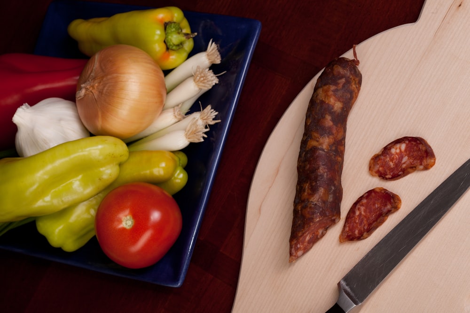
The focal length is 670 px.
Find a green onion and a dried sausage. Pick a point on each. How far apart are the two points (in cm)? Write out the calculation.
Green onion: pixel (178, 133), depth ≈ 59.9 cm
Dried sausage: pixel (323, 154), depth ≈ 54.9 cm
Offset across the image ≈ 12.4 cm
Depth offset = 59.9 - 54.9 = 5.0 cm
Straight-line distance = sqrt(offset across the image^2 + depth offset^2) = sqrt(12.4^2 + 5.0^2) = 13.4 cm
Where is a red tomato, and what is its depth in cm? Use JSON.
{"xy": [137, 225], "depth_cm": 55.2}
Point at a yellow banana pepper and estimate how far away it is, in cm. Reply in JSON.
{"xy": [83, 212], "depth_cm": 59.0}
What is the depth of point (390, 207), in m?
0.561
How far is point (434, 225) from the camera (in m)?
0.555
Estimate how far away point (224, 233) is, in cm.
62.2
